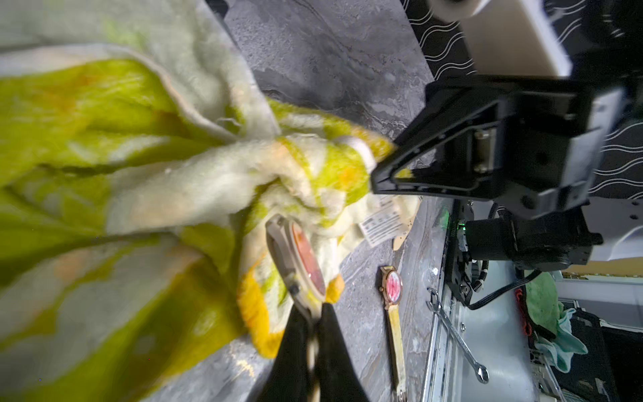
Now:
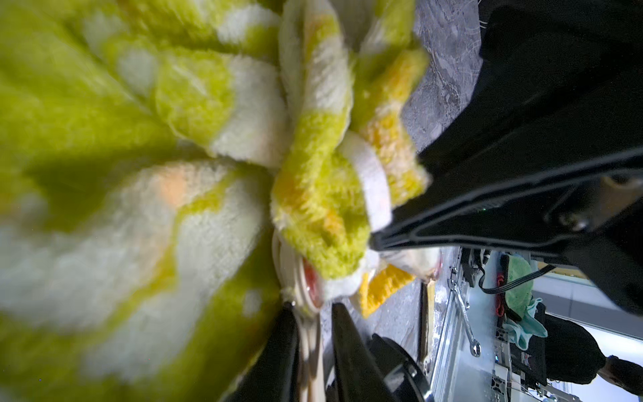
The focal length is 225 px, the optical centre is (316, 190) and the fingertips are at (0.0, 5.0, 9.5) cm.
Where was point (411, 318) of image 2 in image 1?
[374, 345]
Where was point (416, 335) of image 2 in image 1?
[384, 362]
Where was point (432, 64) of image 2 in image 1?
[364, 112]
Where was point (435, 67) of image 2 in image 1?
[368, 113]
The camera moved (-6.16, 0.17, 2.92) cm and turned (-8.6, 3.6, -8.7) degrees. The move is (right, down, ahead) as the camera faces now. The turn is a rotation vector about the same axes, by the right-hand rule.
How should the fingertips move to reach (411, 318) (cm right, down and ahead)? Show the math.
Match in image 1: (374, 345)
Lens distortion: small
Corrected for the turn = (374, 345) rotated by (8.6, -3.6, 8.7) degrees = (336, 303)
Shift in x = 336 − 411 = -75 px
Pixels from centre = 336 − 316 = 20 px
Depth = (focal length × move right − pixels from centre × move ahead) / shift = (225 × (-6.16) − 20 × 2.92) / (-75) = (-1386 − 58.4) / (-75) = -1444.4 / (-75) = 19.3 cm
Right of the camera ≈ 8.2 cm
Down from the camera ≈ 10.3 cm
From the fingertips = (right, down, depth) − fingertips = (8.2, 10.3, 19.3) − (0.0, 5.0, 9.5) = (8.2, 5.3, 9.8) cm
Between the fingers? no
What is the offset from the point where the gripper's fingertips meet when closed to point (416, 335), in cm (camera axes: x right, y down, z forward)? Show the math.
Match in image 1: (384, 362)
Lens distortion: small
Corrected for the turn = (384, 362) rotated by (8.6, -3.6, 8.7) degrees = (342, 318)
Shift in x = 342 − 416 = -74 px
Pixels from centre = 342 − 316 = 26 px
Depth = (focal length × move right − pixels from centre × move ahead) / shift = (225 × (-6.16) − 26 × 2.92) / (-74) = (-1386 − 75.92) / (-74) = -1461.92 / (-74) = 19.8 cm
Right of the camera ≈ 8.8 cm
Down from the camera ≈ 11.9 cm
From the fingertips = (right, down, depth) − fingertips = (8.8, 11.9, 19.8) − (0.0, 5.0, 9.5) = (8.8, 6.9, 10.3) cm
Between the fingers? no
